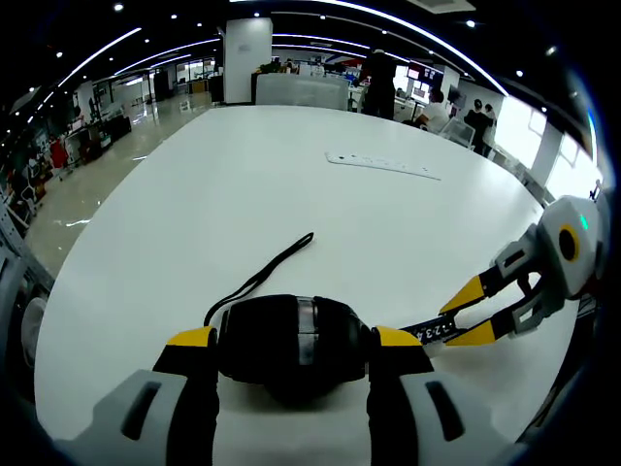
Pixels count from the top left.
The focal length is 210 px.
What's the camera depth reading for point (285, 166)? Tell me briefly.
Point (285, 166) sits about 0.371 metres away.

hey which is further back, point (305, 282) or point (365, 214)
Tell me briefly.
Point (365, 214), I'd say.

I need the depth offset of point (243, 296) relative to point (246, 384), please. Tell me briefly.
It's 0.054 metres deeper.

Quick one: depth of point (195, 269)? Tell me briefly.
I'd say 0.205 metres.

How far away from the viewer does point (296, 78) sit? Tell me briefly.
I'd estimate 0.799 metres.

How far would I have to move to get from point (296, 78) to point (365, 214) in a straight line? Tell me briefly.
Looks like 0.940 metres.

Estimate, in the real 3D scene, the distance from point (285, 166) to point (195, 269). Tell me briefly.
That's roughly 0.255 metres.

